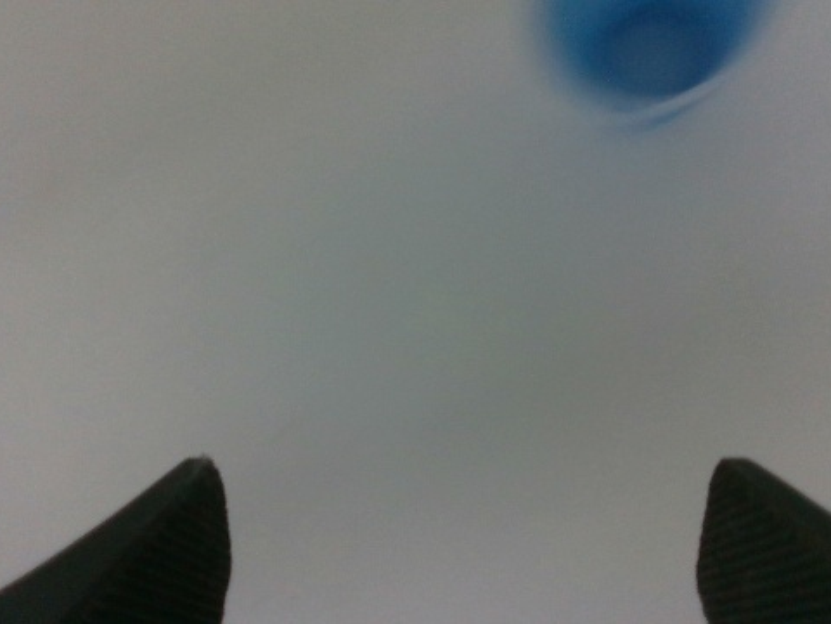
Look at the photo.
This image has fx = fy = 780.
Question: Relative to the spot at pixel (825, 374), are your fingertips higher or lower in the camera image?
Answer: Lower

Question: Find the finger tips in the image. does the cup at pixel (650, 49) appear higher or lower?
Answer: Higher

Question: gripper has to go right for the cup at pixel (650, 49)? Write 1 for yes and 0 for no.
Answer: 1

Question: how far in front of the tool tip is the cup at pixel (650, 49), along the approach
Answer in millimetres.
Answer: About 227 mm

